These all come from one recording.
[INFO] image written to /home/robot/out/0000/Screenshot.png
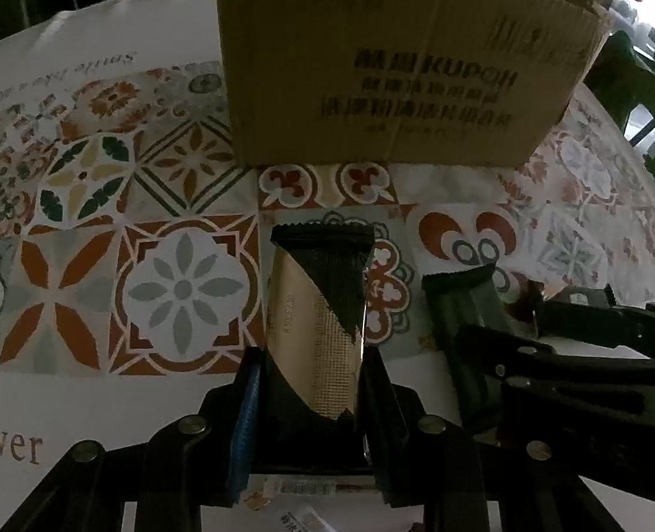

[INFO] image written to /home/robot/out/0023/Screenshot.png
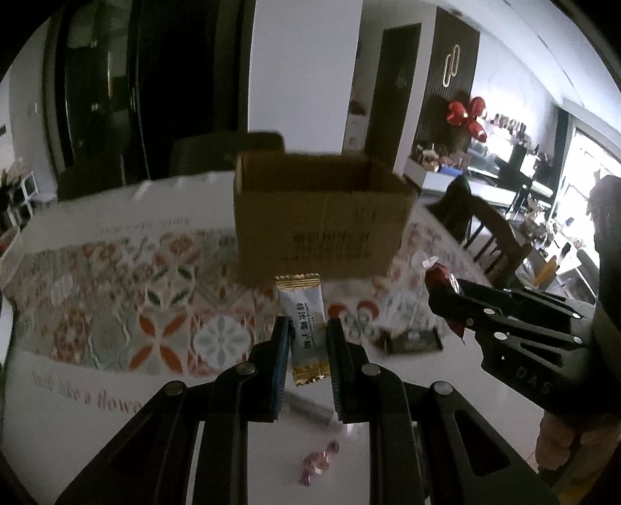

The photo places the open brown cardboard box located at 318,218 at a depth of 27.2 cm.
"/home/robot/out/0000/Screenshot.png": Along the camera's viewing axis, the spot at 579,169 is 28.3 cm out.
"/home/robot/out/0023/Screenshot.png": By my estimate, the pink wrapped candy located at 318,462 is 17.5 cm from the camera.
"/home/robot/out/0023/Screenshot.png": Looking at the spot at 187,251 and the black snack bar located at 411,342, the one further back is the spot at 187,251.
